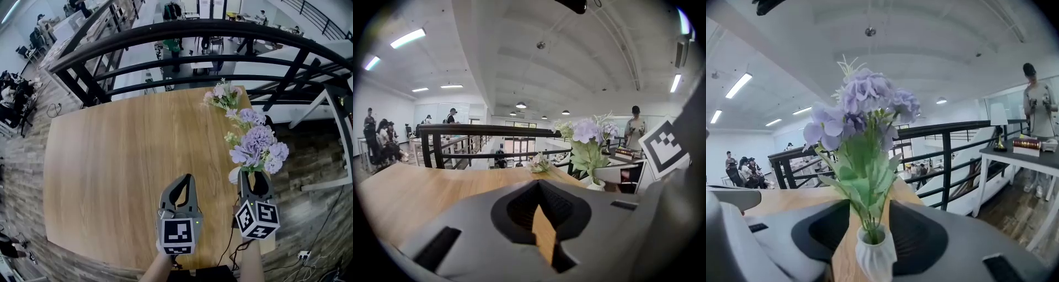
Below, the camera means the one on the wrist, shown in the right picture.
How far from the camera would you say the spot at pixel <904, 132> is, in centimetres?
approximately 69 centimetres

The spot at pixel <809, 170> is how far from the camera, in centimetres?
approximately 134 centimetres

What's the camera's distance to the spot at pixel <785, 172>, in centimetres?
approximately 58 centimetres

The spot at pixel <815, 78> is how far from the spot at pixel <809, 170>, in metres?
approximately 1.61 metres

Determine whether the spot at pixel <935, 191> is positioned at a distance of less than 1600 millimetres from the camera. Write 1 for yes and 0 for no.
1

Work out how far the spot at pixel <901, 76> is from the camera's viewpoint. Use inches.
approximately 156 inches

